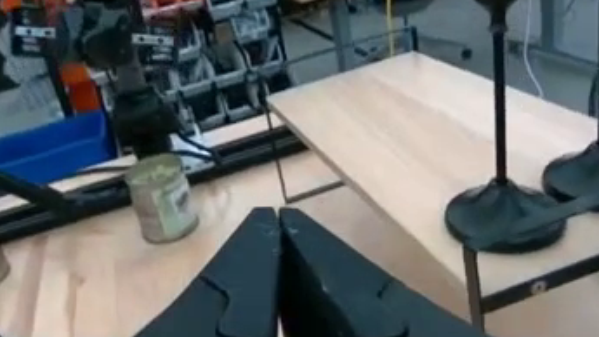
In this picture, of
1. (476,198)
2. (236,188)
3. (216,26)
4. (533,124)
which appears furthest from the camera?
(216,26)

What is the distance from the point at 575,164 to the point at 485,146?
84 millimetres

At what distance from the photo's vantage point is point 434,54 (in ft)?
11.775

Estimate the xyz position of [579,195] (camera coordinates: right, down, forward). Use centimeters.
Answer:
(17.0, 1.6, 37.6)

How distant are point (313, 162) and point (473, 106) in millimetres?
324

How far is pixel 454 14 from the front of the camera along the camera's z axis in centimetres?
408.8

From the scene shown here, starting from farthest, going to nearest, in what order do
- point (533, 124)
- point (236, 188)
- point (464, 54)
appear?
point (464, 54) → point (236, 188) → point (533, 124)

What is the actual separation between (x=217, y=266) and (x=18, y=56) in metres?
0.598

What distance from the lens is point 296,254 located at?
0.277ft

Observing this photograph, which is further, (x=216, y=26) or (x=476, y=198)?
(x=216, y=26)

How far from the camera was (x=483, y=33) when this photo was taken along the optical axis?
12.277ft

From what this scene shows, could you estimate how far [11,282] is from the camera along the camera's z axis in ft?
2.213

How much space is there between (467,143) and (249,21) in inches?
80.93

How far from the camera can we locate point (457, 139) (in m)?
0.490

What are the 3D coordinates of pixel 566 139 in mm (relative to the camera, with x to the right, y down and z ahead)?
(200, -23, 458)

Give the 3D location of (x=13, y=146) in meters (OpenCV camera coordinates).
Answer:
(-1.403, -0.103, 2.586)

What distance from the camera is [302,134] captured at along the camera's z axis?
56.2 cm

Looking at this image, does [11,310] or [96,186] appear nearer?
[11,310]

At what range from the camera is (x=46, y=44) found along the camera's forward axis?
1.865 ft

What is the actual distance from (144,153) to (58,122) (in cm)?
209.7

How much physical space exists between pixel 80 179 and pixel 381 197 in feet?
2.028

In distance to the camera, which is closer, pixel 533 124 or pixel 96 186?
pixel 533 124

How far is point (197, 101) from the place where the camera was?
8.112 ft
